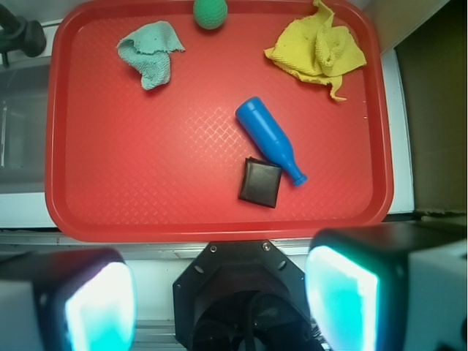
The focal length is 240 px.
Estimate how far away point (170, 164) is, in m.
0.284
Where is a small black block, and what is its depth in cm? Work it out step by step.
Location: (260, 183)
Edges: (256, 203), (264, 161)
Size in the image = sqrt((264 - 256)^2 + (203 - 161)^2) = 43 px
Real size ≈ 4.7 cm
Distance = focal length * real size / size in the image = 240 * 4.7 / 43 = 26.2 cm
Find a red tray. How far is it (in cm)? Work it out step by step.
Location: (145, 183)
Edges: (47, 121), (387, 121)
Size in the image = 387 - 47 = 340 px
Real size ≈ 40.9 cm
Distance = focal length * real size / size in the image = 240 * 40.9 / 340 = 28.9 cm
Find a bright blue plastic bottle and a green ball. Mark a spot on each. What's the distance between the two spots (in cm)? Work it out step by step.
Bright blue plastic bottle: at (270, 138), depth ≈ 26.5 cm
Green ball: at (210, 12), depth ≈ 26.7 cm
Difference in the image plane ≈ 16.1 cm
Depth difference = 26.7 - 26.5 = 0.2 cm
Distance = sqrt(difference in the image plane^2 + depth difference^2) = sqrt(16.1^2 + 0.2^2) = 16.1 cm
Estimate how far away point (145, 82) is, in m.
0.273
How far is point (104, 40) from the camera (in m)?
0.295
